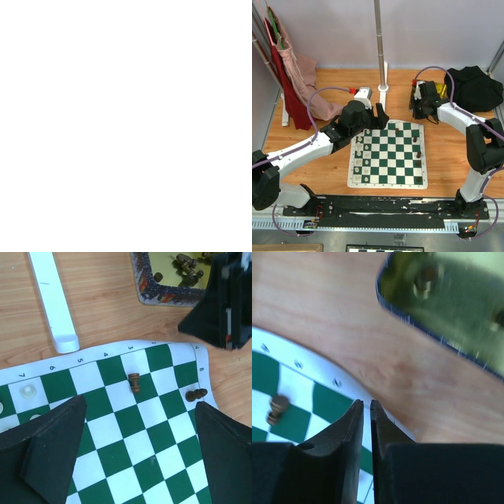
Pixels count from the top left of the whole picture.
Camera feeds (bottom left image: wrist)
**Question:** In this picture, how far from the camera is the flat green-and-white chessboard at (153, 435)?
**Answer:** approx. 13.1 inches

**Question:** In this picture, how far from the camera is the shiny gold rectangular tin at (161, 258)?
**Answer:** approx. 16.4 inches

**Question:** Determine the left-right offset of the flat green-and-white chessboard at (153, 435) from the fingertips.
**Answer:** right 0.7 inches

**Question:** In the photo, does the shiny gold rectangular tin at (161, 258) appear to the left of the hand? Answer yes or no.
**Answer:** no

